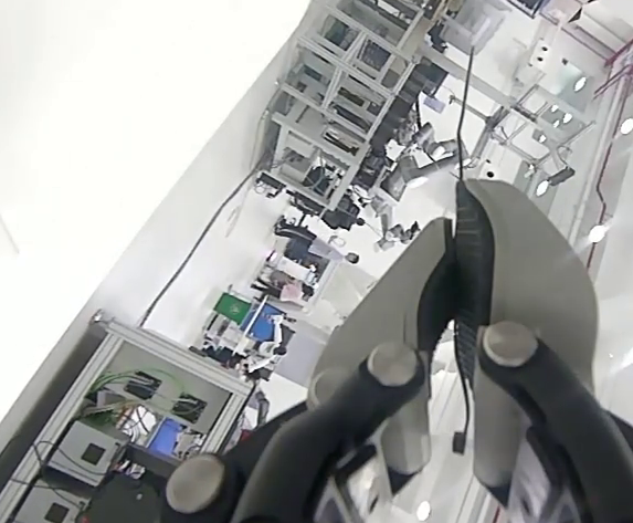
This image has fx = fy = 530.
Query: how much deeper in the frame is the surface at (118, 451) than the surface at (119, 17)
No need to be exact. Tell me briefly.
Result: Something like 3.0 meters.
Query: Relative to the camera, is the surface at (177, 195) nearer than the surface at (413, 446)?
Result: no
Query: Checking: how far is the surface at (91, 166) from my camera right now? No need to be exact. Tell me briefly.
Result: Close to 0.5 meters.
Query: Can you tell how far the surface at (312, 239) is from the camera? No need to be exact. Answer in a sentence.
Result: The surface at (312, 239) sits about 6.0 meters away.
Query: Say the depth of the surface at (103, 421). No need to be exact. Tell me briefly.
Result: Estimated at 3.4 meters.
